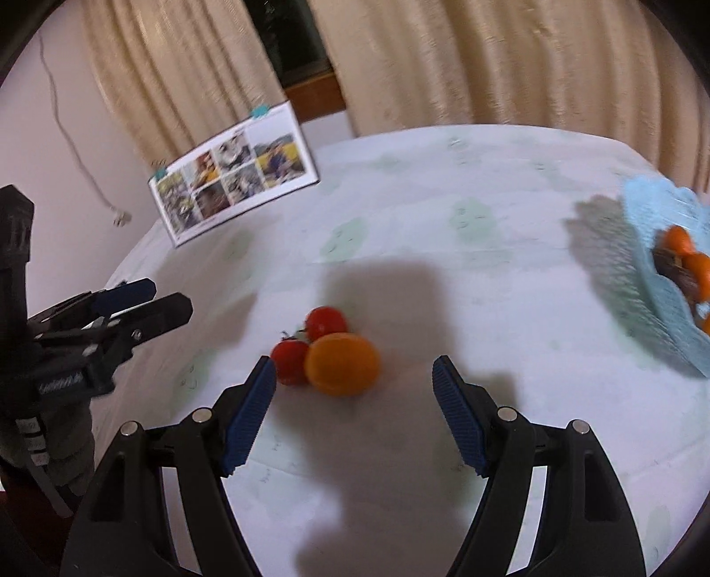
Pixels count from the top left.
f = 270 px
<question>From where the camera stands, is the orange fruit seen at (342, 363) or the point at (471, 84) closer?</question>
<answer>the orange fruit seen at (342, 363)</answer>
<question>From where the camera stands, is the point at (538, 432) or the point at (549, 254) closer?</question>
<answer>the point at (538, 432)</answer>
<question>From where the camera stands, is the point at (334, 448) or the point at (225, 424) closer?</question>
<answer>the point at (225, 424)</answer>
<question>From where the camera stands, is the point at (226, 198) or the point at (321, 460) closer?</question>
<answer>the point at (321, 460)</answer>
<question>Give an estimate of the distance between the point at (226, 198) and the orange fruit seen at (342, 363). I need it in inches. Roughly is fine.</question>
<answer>15 inches</answer>
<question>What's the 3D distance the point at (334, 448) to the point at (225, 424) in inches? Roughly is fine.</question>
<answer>3 inches</answer>
